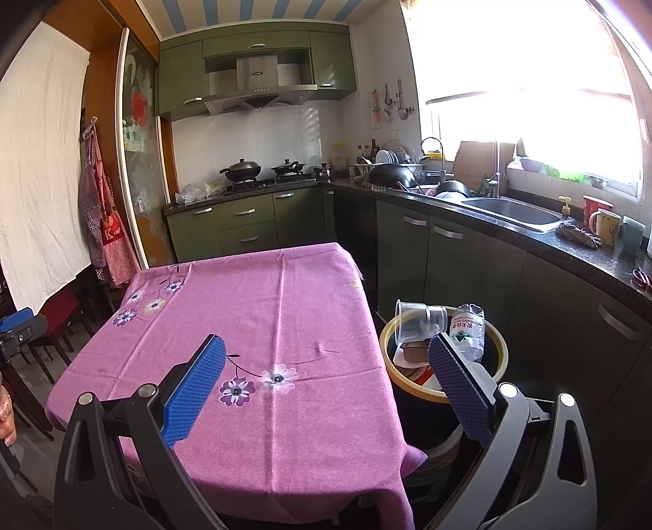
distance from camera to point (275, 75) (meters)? I'd say 1.654 meters.
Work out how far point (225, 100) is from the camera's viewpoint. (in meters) Roughly 1.550 meters from the viewpoint.
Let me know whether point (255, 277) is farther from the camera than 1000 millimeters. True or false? false
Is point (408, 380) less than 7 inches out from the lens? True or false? false
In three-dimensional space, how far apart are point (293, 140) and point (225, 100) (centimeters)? Roughly 81.1 centimeters in a straight line.
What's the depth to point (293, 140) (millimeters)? I'd say 2188 millimeters.
